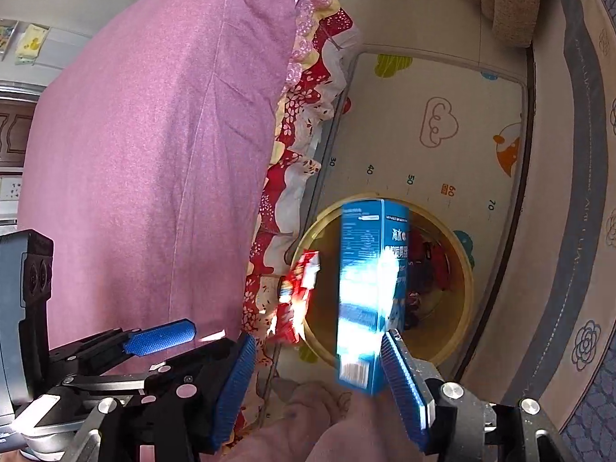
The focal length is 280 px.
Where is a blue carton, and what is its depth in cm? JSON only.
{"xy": [374, 226], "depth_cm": 24.5}
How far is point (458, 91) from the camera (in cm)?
52.1
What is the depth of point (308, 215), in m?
0.706
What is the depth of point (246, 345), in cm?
10.7
